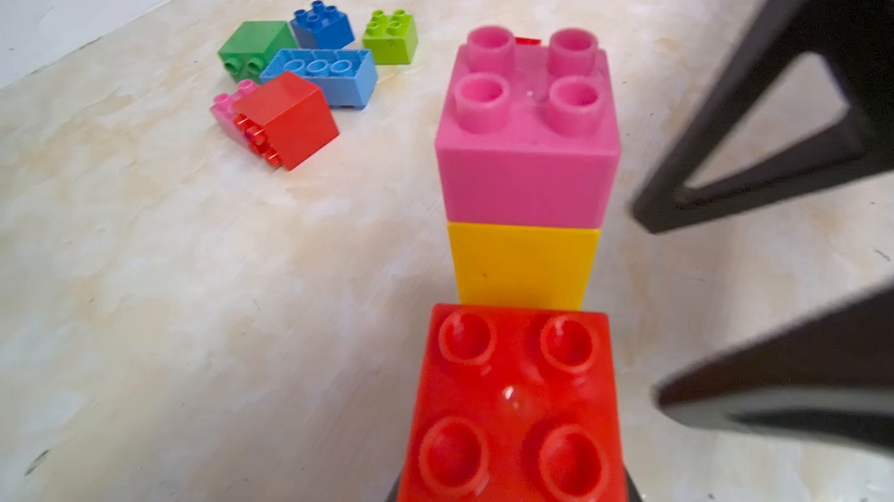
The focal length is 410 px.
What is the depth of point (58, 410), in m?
0.162
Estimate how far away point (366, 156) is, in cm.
24.4
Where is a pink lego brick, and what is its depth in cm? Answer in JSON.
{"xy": [527, 132], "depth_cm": 6.9}
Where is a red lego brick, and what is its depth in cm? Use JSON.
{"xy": [515, 447], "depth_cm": 6.3}
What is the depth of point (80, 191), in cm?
23.4
